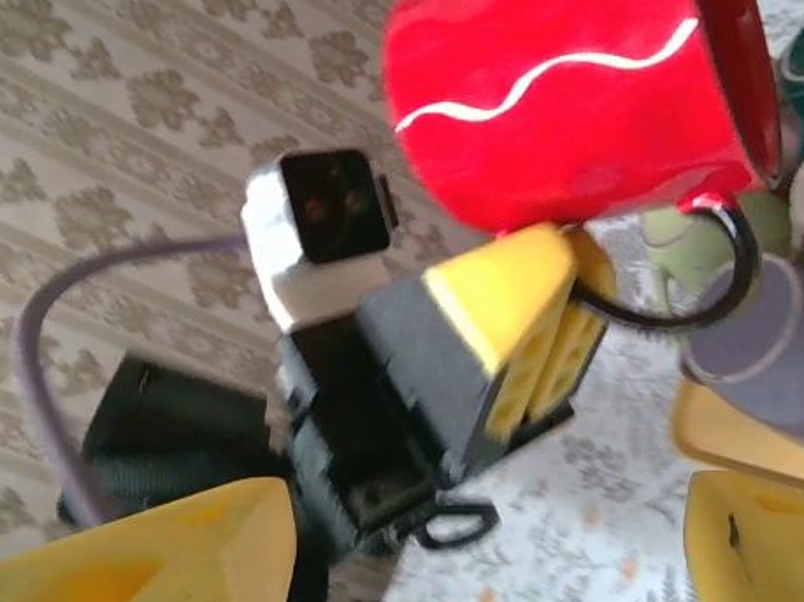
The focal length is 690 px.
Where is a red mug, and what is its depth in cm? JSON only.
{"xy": [578, 69], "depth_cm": 15.0}
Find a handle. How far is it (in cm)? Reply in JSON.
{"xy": [743, 241], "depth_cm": 16.4}
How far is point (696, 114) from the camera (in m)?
0.144
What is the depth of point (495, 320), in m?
0.180
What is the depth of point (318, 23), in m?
0.782
